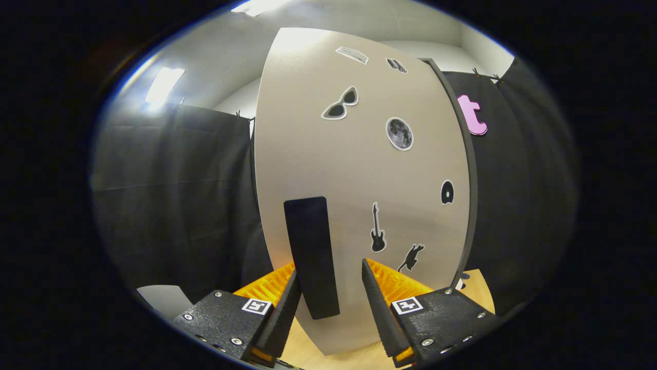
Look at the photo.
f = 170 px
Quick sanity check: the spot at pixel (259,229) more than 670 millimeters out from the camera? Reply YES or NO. YES.
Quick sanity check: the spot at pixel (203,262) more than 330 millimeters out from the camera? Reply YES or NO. YES.
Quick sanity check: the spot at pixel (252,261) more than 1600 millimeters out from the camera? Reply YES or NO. NO.
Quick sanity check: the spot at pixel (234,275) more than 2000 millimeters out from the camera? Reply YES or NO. NO.
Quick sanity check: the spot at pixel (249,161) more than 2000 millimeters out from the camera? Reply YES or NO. NO.
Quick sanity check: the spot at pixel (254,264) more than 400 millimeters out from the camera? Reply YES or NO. YES.
